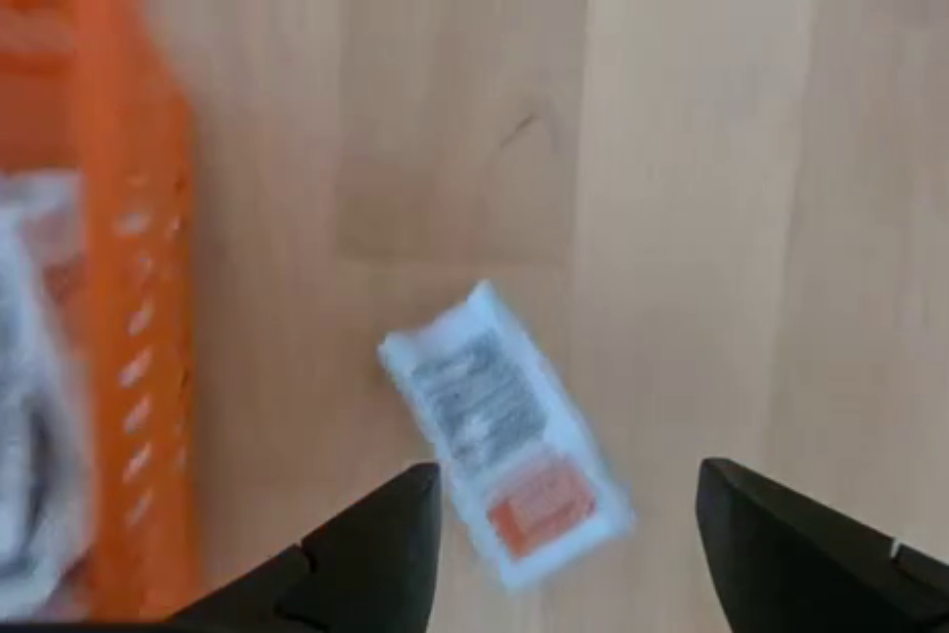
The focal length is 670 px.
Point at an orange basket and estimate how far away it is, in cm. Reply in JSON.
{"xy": [121, 246], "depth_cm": 8.3}
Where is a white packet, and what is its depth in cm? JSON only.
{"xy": [505, 437], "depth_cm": 13.9}
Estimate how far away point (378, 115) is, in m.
0.129
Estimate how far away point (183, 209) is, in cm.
12.2
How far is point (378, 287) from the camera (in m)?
0.133
